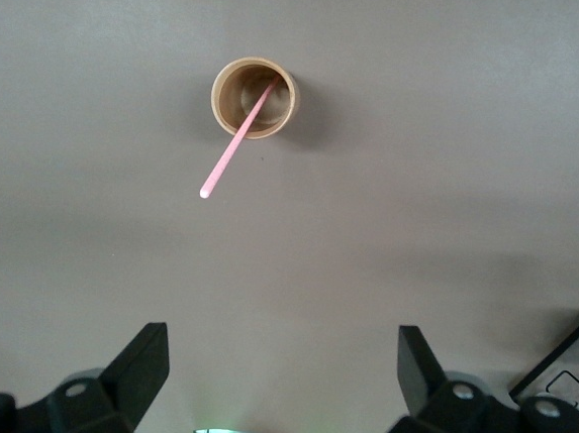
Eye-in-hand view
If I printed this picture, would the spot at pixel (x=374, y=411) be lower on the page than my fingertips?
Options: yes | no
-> yes
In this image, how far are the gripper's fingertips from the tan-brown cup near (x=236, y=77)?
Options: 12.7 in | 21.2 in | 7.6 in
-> 12.7 in
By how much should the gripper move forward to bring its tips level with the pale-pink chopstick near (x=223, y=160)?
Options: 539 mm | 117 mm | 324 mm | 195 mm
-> 195 mm
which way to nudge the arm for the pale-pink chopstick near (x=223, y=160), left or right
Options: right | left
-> left
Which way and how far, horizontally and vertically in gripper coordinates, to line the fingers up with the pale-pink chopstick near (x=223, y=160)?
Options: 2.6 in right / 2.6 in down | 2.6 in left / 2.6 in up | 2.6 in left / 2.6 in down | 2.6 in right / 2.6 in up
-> 2.6 in left / 2.6 in up
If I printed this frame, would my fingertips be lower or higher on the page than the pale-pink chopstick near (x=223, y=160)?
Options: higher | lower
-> lower
